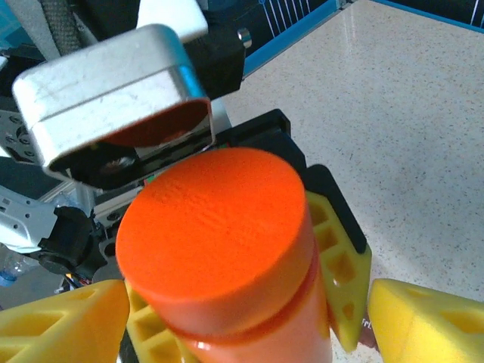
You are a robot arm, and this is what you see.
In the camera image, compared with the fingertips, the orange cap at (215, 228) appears higher.
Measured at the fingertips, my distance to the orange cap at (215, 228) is 0.036 m.
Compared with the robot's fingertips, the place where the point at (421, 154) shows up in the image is higher.
